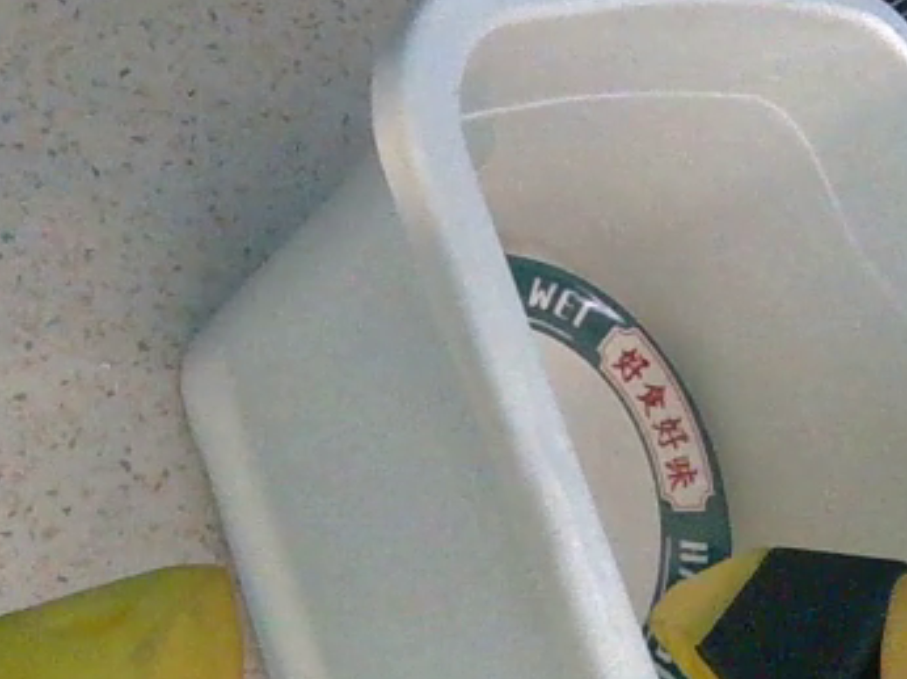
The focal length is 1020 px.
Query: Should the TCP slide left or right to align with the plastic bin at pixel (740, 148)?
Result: right
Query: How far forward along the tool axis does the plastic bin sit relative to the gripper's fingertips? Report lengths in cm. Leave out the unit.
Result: 27.8
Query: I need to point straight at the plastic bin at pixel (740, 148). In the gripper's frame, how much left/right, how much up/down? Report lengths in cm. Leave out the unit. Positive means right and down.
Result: 6.4, 6.0
